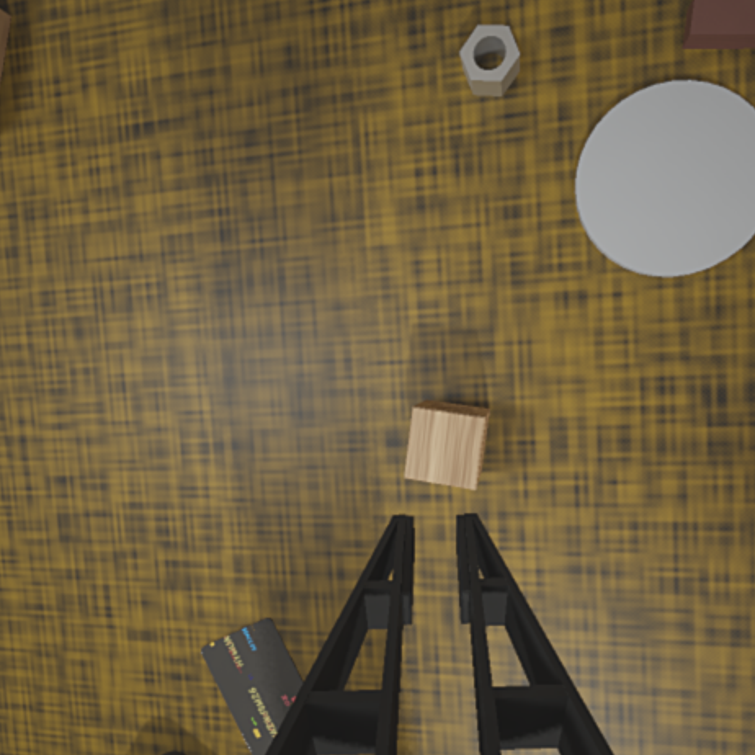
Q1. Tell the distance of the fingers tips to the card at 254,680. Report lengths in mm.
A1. 261 millimetres away.

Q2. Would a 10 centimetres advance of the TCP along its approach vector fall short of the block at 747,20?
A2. Yep.

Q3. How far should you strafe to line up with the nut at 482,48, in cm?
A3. 2.7 centimetres right.

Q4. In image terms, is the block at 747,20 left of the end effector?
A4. Nope.

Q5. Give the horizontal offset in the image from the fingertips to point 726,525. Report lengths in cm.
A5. Close to 14.8 centimetres right.

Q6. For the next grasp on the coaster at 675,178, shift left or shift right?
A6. The answer is right.

